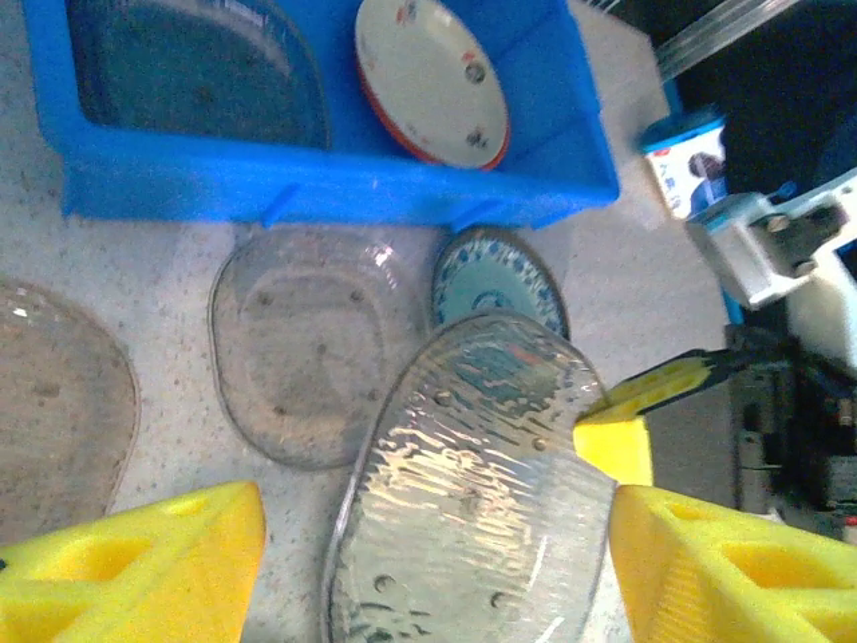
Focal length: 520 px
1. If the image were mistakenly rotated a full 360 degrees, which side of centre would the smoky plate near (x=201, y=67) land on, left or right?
left
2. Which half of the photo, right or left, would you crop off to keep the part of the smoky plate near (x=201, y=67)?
right
